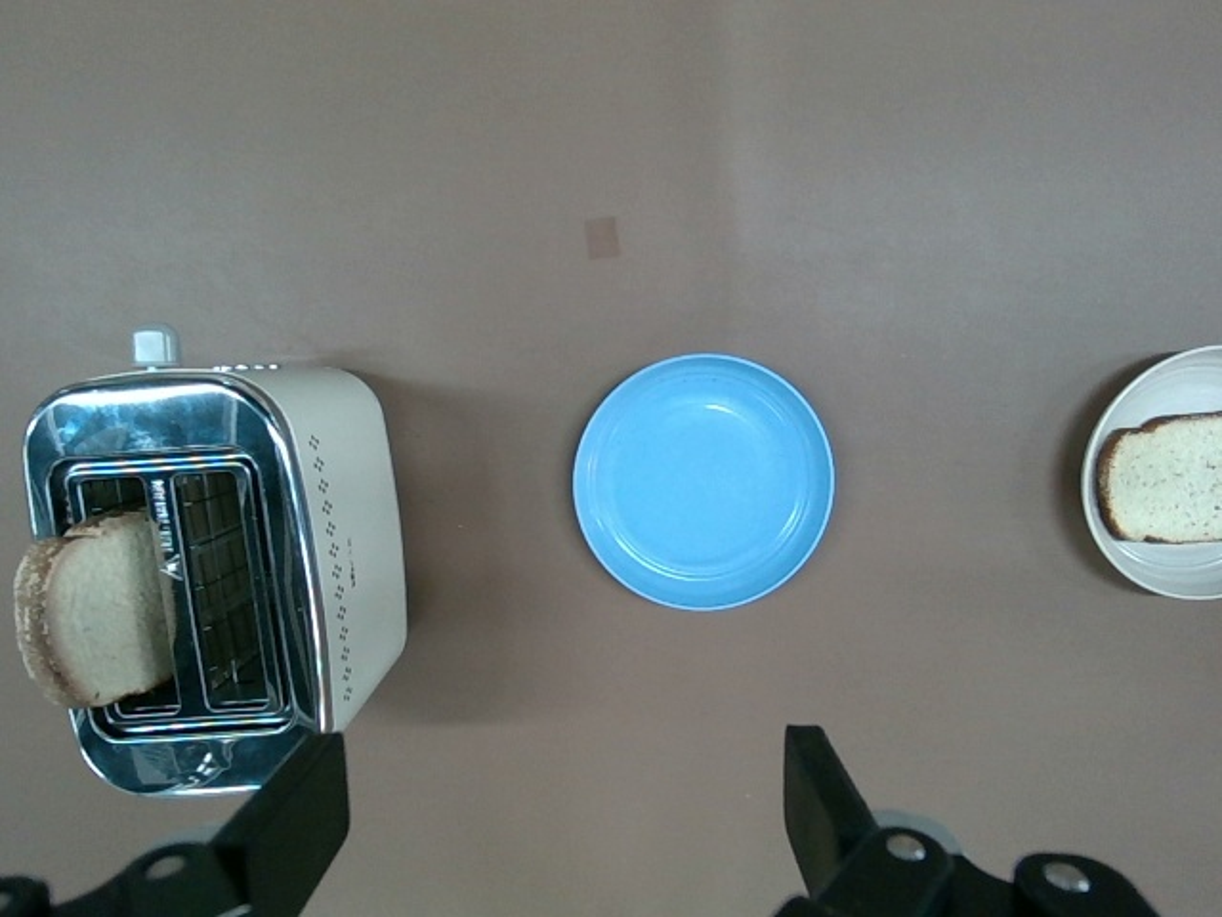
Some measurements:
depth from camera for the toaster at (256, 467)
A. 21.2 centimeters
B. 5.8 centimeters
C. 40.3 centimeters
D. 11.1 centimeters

C

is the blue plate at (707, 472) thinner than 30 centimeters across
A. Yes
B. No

A

